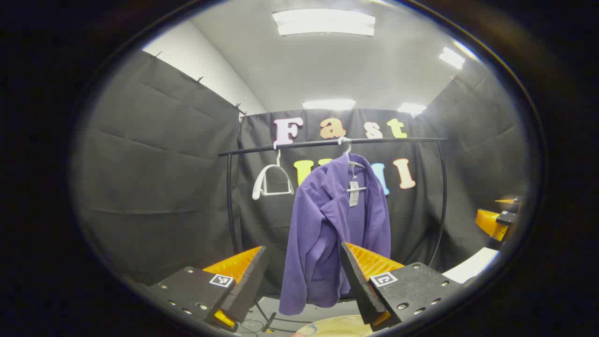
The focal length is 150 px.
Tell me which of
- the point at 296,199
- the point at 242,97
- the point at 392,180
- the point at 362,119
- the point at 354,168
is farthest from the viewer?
the point at 242,97

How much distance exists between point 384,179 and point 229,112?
1572 millimetres

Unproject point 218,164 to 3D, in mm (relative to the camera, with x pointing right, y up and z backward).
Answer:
(-654, 49, -1090)

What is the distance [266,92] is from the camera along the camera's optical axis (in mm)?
2637

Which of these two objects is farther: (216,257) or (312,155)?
(312,155)

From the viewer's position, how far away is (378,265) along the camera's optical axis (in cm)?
8.6

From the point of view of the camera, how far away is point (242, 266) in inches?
3.90

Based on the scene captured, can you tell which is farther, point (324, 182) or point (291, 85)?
point (291, 85)

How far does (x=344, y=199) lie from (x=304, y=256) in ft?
0.71

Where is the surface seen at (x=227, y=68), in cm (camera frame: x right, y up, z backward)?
(-109.1, 177.5, -157.5)

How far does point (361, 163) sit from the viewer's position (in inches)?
20.55

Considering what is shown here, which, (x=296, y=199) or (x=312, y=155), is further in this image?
(x=312, y=155)

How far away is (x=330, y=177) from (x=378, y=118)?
1.14 metres

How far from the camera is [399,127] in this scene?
3.591ft

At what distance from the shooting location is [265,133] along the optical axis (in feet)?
4.60

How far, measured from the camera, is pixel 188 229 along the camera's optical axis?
0.69 m

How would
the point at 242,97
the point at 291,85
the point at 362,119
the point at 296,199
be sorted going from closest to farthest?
the point at 296,199, the point at 362,119, the point at 242,97, the point at 291,85

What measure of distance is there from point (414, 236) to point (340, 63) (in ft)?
8.81

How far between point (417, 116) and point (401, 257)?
1.50m

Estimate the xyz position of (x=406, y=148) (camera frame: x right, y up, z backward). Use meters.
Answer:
(0.913, 0.209, -1.024)

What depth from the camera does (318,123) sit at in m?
1.34

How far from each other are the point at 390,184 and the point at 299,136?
92.6 centimetres

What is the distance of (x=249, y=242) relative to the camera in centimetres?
106.7
